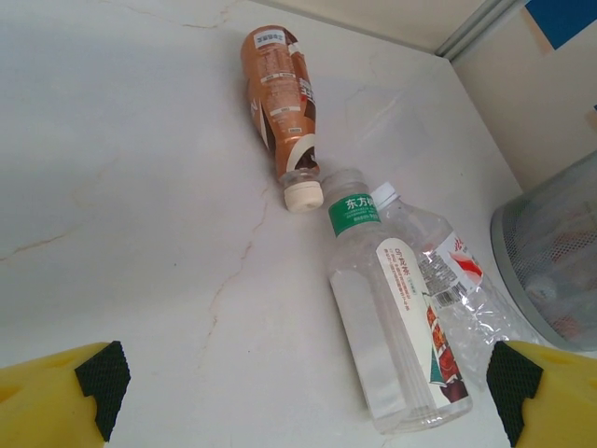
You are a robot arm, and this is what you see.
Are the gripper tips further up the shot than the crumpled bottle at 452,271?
No.
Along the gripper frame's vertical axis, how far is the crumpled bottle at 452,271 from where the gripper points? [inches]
Shift 3.8 in down.
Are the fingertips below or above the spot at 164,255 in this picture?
In the picture, the fingertips are below the spot at 164,255.
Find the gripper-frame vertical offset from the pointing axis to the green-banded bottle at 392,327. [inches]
It's 3.9 in down in the gripper's frame.
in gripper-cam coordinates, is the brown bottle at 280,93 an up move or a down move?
Up, in its own frame.
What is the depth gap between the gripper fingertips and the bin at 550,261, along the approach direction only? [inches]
10.9 in more.
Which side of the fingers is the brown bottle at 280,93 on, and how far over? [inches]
Should be 0.8 in left.
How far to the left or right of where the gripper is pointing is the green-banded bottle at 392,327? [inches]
My estimate is 2.4 in right.
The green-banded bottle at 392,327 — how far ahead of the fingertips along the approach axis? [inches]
Close to 4.9 in.
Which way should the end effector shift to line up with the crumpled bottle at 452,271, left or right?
Right, as far as I can tell.
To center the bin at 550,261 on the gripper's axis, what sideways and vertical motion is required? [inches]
The gripper should go 10.9 in right and 5.5 in down.
